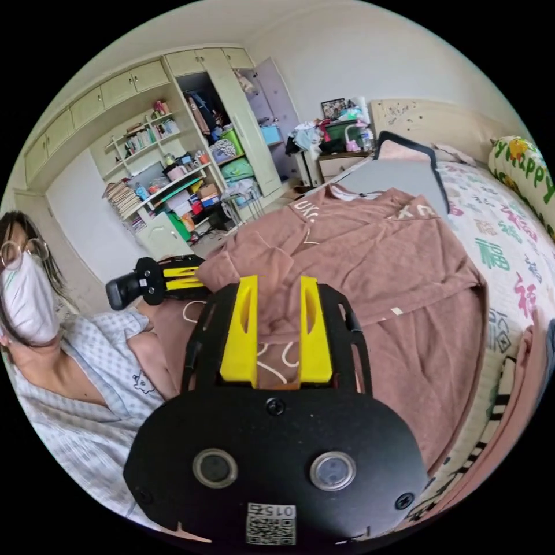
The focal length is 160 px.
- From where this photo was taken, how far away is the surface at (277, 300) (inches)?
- 10.4 in
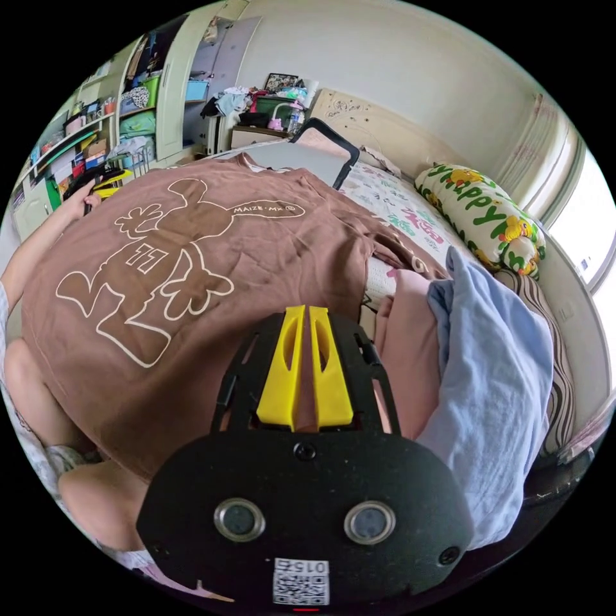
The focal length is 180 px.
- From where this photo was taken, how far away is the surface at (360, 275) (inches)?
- 10.7 in
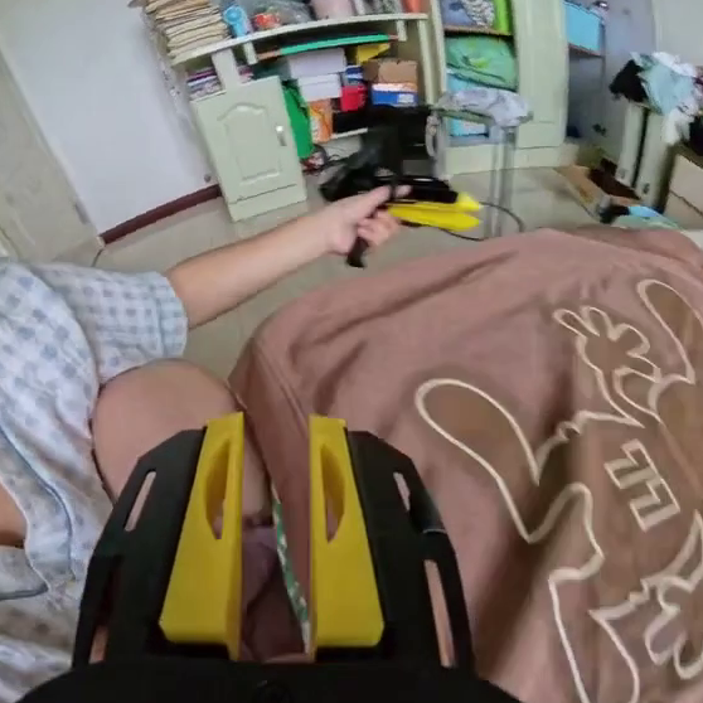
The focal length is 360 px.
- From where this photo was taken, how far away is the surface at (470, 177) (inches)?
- 82.2 in
